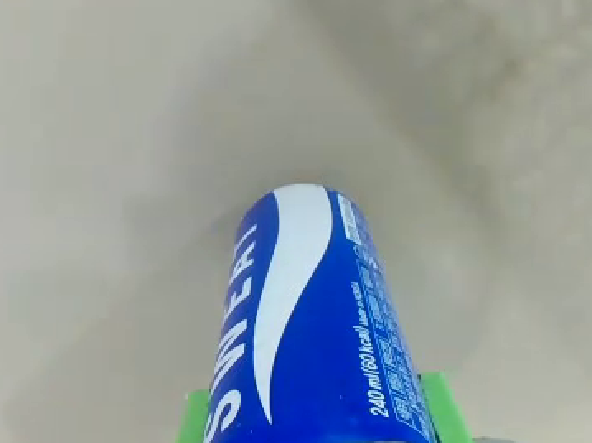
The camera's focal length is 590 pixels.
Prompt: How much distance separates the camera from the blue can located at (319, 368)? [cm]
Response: Depth: 12 cm.

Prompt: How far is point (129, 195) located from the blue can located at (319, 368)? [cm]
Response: About 14 cm, straight-line.

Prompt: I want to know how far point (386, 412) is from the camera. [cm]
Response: Somewhere near 11 cm.

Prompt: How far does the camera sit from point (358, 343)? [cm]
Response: Approximately 13 cm.

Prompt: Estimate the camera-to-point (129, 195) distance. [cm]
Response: Somewhere near 24 cm.

